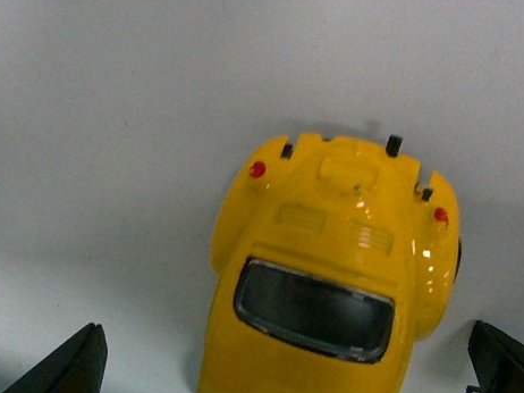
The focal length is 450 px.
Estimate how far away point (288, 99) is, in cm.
9.2
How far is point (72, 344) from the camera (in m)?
0.087
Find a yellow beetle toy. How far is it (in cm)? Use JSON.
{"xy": [327, 327], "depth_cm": 7.5}
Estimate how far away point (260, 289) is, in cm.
7.8
